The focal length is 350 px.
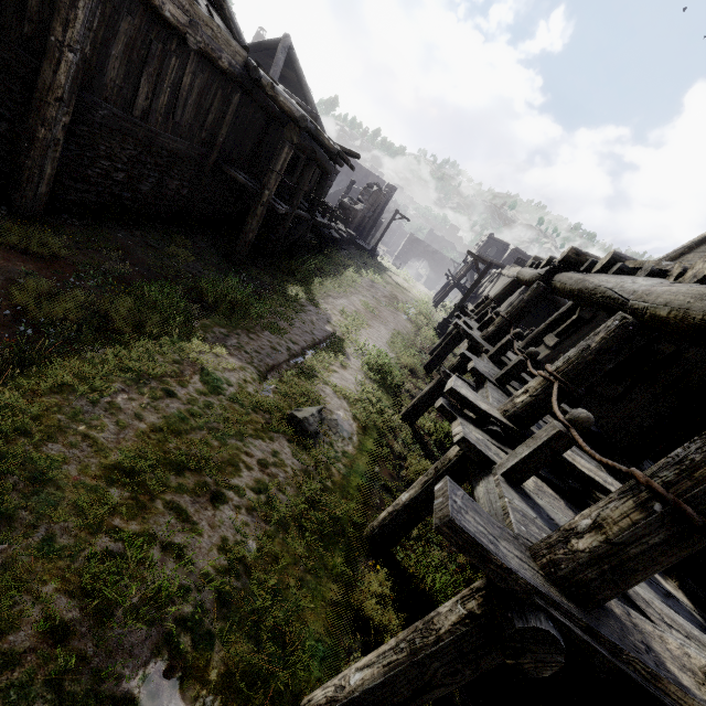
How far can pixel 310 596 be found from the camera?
4.03 meters

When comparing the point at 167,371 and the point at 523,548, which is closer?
the point at 523,548

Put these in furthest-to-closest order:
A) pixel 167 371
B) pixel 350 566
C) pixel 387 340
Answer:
pixel 387 340
pixel 167 371
pixel 350 566

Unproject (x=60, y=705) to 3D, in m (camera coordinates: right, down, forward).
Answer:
(-1.98, 2.38, 2.38)

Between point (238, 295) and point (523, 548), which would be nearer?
point (523, 548)

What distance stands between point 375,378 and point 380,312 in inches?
287

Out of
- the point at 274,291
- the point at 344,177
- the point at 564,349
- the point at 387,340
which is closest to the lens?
the point at 564,349

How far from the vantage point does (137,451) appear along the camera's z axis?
14.0 ft

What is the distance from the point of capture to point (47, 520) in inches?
126

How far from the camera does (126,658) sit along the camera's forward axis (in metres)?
2.74

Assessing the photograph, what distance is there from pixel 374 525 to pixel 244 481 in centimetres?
209

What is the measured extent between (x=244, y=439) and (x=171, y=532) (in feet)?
6.13

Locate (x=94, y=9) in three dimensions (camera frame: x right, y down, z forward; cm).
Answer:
(-455, -605, 621)

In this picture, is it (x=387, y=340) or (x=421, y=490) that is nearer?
(x=421, y=490)

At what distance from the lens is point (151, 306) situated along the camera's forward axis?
23.2ft

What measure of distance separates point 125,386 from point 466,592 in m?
4.82

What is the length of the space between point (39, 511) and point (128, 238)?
301 inches

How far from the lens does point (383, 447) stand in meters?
7.86

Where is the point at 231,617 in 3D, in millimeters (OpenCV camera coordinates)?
(-1160, 2514, 3359)

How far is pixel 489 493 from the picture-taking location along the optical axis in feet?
10.2

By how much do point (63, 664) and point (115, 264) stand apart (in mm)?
7323

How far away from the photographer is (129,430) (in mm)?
4418

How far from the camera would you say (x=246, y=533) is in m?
4.06
